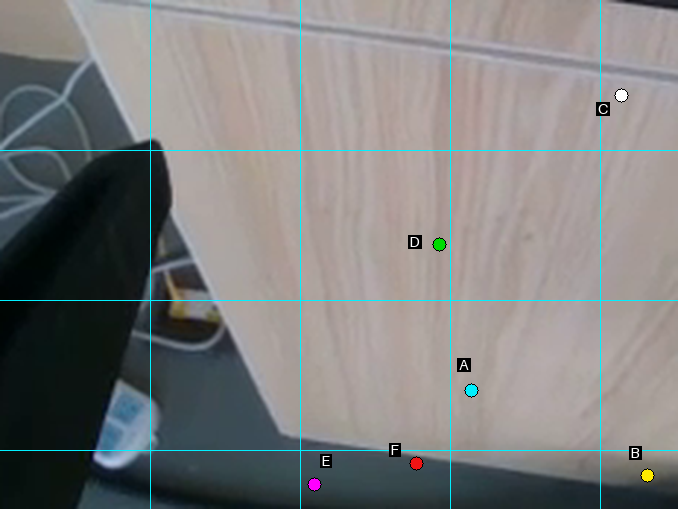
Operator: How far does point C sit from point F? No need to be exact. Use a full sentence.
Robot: Measured in 3D, the distance from point F to point C is 28 inches.
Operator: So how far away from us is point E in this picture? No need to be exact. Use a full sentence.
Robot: The distance between the lens and point E is 41 inches.
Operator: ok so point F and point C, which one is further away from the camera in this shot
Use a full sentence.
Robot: Measured from the camera, the farther of point F and point C is point F.
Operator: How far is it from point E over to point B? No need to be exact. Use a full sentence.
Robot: The straight-line distance between point E and point B is 14 inches.
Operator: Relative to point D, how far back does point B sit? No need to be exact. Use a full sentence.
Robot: Subtracting the depth of point D from that of point B gives 15 inches.
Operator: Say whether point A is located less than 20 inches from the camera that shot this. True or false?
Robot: False.
